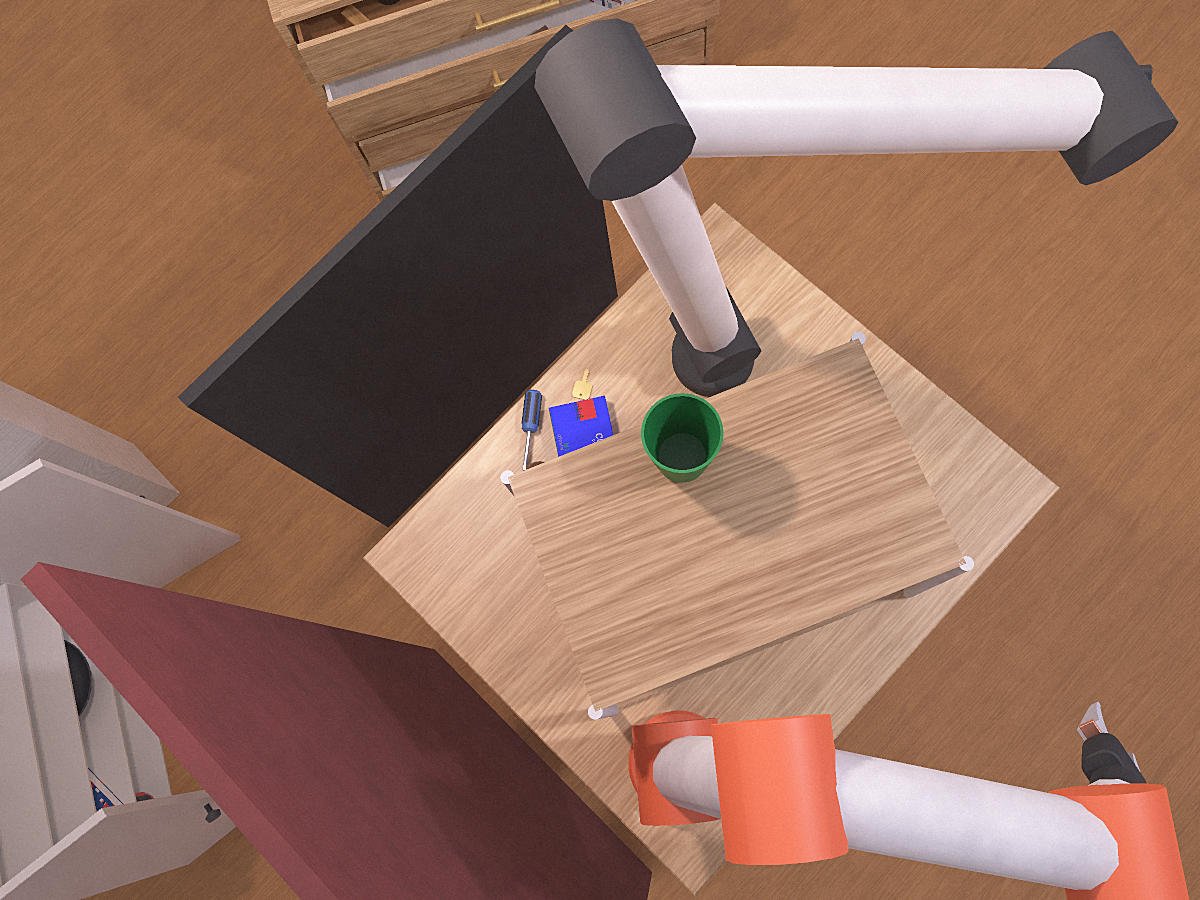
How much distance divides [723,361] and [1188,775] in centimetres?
146.2

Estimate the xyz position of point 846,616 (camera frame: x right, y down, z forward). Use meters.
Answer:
(0.318, 0.215, 1.382)

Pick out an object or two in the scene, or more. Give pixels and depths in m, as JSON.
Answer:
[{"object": "cup", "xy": [682, 436], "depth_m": 1.155}, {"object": "screwdriver", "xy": [530, 418], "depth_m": 1.459}]

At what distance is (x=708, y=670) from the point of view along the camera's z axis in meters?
1.38

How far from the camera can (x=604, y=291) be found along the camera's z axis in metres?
2.33

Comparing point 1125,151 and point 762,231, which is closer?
point 1125,151

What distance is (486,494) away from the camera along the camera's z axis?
146.2 centimetres

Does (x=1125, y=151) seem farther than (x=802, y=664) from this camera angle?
No

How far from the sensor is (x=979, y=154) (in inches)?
95.77

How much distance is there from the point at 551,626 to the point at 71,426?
1.22 meters

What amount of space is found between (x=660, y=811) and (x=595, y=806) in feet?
3.52

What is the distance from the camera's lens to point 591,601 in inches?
44.30

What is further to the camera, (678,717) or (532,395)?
(532,395)

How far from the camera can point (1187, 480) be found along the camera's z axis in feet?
7.32

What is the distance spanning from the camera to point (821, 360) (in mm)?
1167

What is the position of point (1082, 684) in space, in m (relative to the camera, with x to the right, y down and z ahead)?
(0.971, 0.472, 2.153)

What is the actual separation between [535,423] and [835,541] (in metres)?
0.49

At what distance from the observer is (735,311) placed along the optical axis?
1.36 metres
